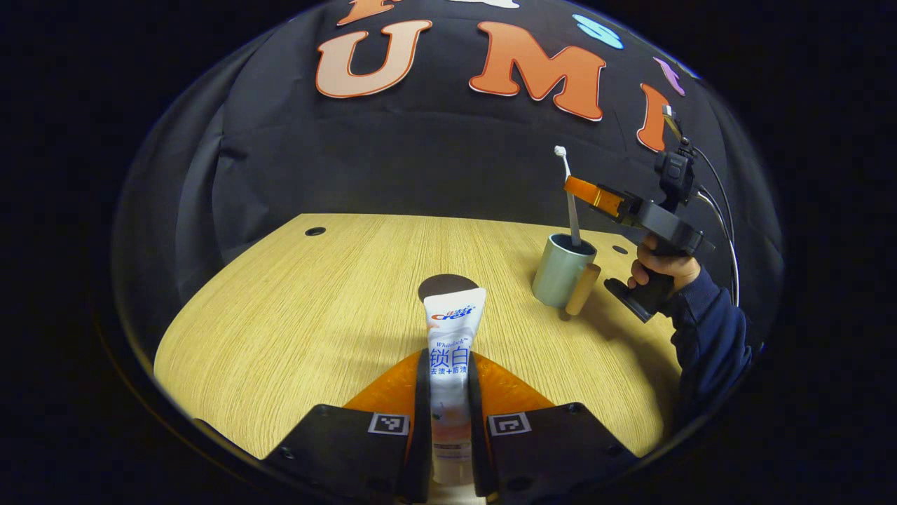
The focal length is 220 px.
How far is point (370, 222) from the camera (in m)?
0.60
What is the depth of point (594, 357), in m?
0.24
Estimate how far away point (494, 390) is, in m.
0.09
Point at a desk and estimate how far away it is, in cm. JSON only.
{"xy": [281, 323], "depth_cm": 25.1}
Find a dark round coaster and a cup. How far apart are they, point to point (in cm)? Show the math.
Dark round coaster: pixel (444, 284), depth: about 38.1 cm
Cup: pixel (560, 270), depth: about 30.7 cm
Offset in the image plane: about 17.8 cm
Depth offset = 38.1 - 30.7 = 7.4 cm
Straight-line distance = sqrt(offset in the image plane^2 + depth offset^2) = sqrt(17.8^2 + 7.4^2) = 19.3 cm
